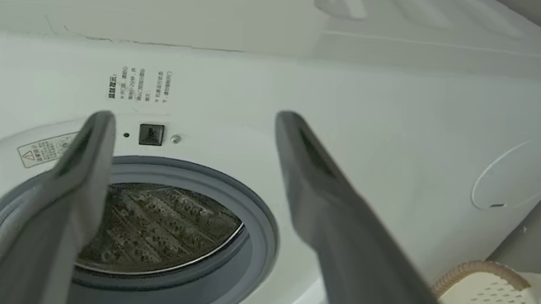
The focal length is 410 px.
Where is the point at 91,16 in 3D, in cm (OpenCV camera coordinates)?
(-13.8, -10.5, 28.7)

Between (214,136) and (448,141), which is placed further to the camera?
(448,141)

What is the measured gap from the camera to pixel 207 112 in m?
0.330

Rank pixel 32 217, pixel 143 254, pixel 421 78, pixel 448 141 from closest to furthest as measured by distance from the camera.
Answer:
pixel 32 217 → pixel 421 78 → pixel 448 141 → pixel 143 254

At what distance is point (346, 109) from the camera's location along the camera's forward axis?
36.6 centimetres

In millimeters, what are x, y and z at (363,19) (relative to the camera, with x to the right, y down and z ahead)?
(94, -136, 427)

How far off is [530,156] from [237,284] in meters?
0.367

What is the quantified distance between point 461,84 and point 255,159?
0.192 metres

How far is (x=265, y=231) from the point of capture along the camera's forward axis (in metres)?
0.491

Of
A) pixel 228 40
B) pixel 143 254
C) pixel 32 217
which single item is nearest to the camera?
pixel 32 217

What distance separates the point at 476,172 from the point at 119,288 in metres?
0.505

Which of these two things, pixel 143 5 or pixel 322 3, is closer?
pixel 143 5

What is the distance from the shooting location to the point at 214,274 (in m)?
0.619

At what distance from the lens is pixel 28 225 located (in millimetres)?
70

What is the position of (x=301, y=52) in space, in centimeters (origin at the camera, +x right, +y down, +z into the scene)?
(2.4, -8.0, 32.9)

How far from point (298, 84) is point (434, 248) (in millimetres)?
332

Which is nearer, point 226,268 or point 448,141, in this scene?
point 448,141

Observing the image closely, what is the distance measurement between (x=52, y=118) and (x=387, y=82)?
0.275m

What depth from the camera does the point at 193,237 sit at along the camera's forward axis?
68.5 cm

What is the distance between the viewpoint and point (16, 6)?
26.9cm

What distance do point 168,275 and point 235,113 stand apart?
16.28 inches

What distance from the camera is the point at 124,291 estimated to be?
0.620 metres

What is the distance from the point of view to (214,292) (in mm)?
591
